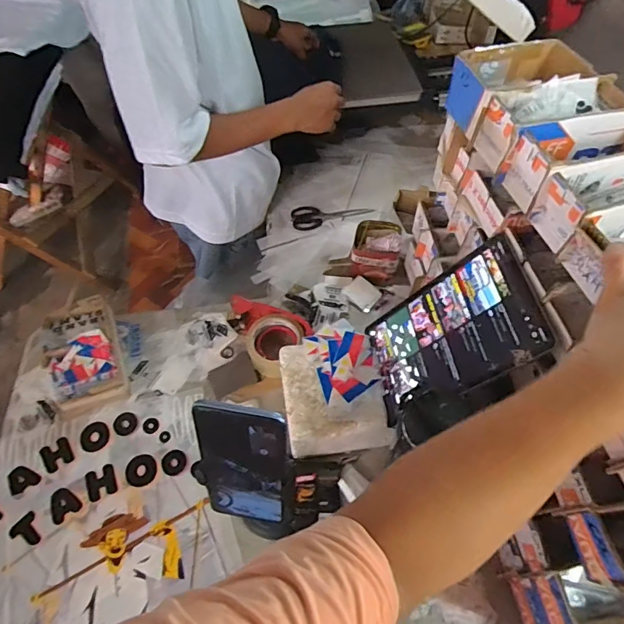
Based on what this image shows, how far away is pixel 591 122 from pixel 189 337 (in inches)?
26.69

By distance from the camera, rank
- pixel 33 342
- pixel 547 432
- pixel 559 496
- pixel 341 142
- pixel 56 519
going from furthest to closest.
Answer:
pixel 341 142
pixel 33 342
pixel 56 519
pixel 559 496
pixel 547 432

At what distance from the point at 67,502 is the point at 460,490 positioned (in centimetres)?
61.9

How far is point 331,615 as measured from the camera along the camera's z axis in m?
0.267

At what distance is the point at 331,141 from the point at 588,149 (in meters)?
0.845

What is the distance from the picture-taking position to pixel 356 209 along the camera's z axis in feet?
3.490

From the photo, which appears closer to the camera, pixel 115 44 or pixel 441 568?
pixel 441 568

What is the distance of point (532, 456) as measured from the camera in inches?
11.81

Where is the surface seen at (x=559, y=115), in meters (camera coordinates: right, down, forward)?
(0.294, -0.233, 0.548)

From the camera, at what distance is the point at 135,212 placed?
2.367 metres

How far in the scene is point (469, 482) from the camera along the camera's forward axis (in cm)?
30.5

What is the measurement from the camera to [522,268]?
538 mm

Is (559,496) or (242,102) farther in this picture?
(242,102)

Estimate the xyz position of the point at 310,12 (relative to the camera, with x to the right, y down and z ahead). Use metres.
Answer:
(-0.004, -1.109, 1.714)

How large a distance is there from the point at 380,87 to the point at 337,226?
1.703 ft

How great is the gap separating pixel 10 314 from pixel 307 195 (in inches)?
60.21

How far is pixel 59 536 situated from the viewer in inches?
26.04

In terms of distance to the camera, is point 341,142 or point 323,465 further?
point 341,142

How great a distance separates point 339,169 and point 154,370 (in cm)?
68.4

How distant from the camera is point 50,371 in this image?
0.747 metres

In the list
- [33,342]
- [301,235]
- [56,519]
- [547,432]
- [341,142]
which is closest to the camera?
[547,432]

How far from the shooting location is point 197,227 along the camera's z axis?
962 mm

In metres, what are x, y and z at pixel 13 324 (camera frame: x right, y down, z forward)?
(-1.243, 0.053, 1.926)
